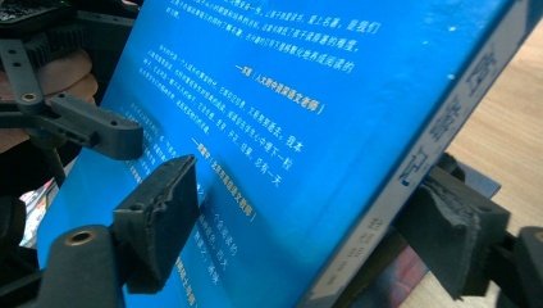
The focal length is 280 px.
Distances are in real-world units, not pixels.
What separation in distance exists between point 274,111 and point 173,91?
0.065 m

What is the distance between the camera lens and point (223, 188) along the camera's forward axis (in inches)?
3.32

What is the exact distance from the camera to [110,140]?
12.8 centimetres

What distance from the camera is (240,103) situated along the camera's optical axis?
0.291 feet

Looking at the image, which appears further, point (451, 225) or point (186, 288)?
point (186, 288)

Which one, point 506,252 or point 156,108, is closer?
point 506,252

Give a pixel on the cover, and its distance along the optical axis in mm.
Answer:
(288,96), 76 mm

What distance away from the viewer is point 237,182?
0.081 metres

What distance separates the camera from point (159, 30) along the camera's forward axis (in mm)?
154

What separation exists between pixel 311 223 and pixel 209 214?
3.6 centimetres

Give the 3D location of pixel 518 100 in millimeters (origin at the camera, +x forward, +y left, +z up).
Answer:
(213, -191, 41)

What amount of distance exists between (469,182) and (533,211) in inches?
1.96

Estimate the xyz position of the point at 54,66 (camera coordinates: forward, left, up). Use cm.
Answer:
(17.5, 13.7, 5.6)

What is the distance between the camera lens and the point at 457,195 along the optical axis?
2.62 inches

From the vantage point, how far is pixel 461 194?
2.64 inches

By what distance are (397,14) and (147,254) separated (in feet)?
0.250

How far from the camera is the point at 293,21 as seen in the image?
0.268 ft
